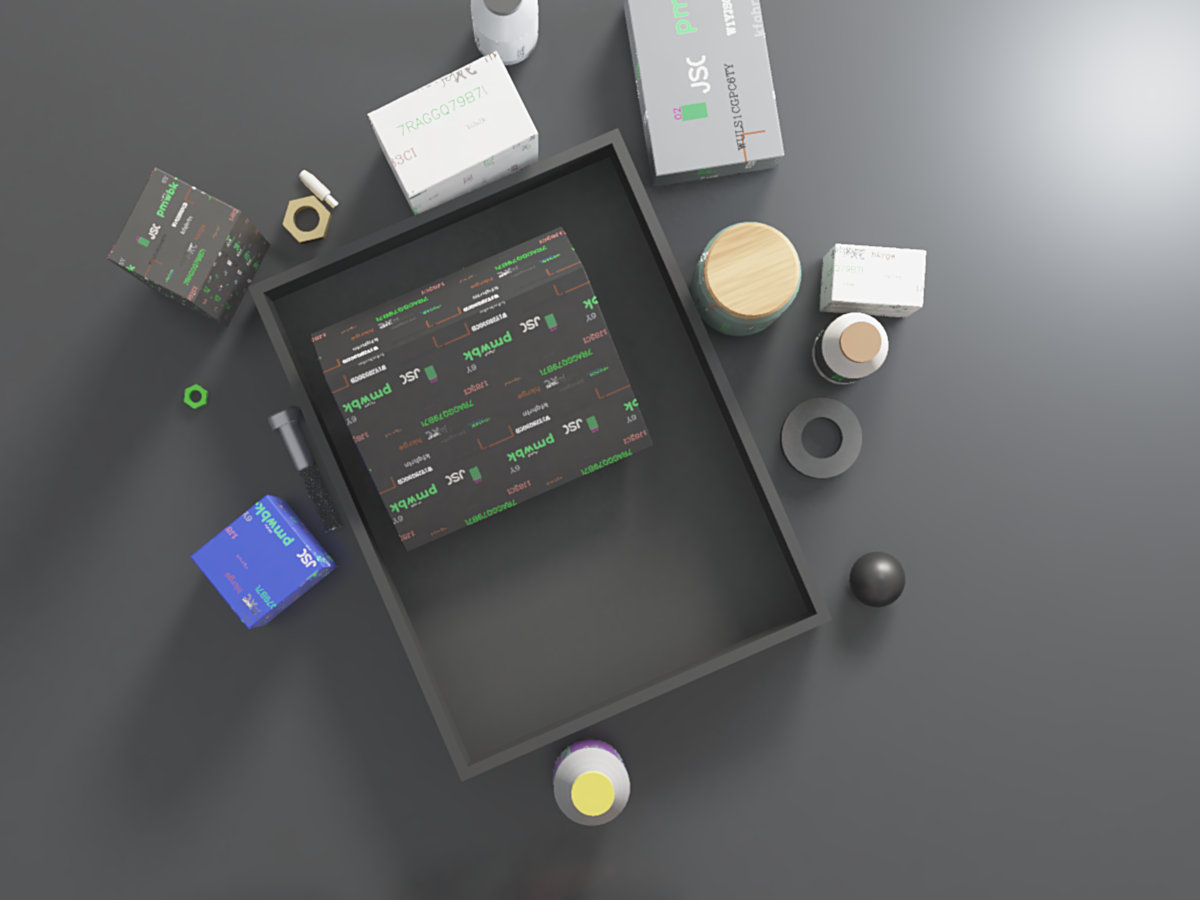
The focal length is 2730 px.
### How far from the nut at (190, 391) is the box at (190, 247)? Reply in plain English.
Straight-line distance, the box at (190, 247) to the nut at (190, 391): 0.22 meters.

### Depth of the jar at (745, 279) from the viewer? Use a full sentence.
The jar at (745, 279) has a depth from the camera of 1.97 meters.

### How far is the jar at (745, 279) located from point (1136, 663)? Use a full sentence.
The Euclidean distance from the jar at (745, 279) to point (1136, 663) measures 0.44 meters.

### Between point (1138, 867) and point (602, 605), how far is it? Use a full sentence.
The distance separating point (602, 605) and point (1138, 867) is roughly 0.46 meters.

